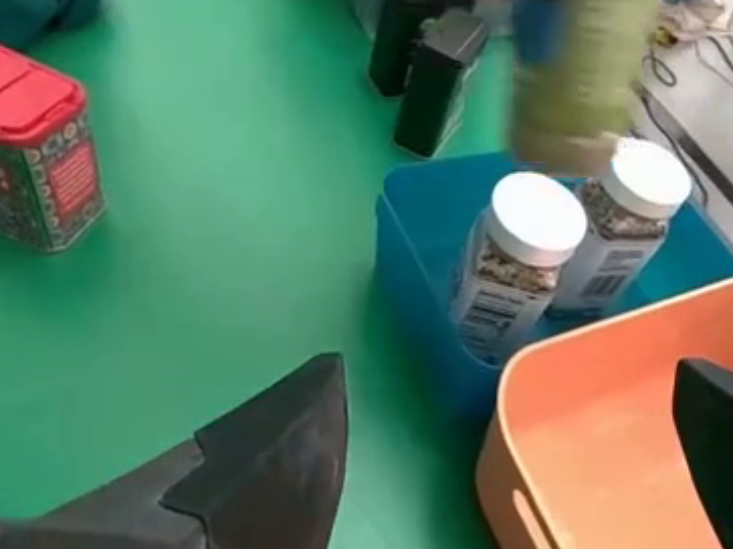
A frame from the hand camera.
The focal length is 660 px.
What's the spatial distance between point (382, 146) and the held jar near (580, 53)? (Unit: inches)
Approximately 10.5 inches.

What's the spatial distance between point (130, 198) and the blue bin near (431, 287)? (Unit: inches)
Approximately 7.5 inches.

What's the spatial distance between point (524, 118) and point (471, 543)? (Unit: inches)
Approximately 7.8 inches.

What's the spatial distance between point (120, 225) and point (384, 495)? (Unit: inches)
Approximately 8.1 inches.

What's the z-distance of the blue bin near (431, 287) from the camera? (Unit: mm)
Approximately 306 millimetres.

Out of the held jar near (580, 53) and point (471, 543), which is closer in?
The held jar near (580, 53).

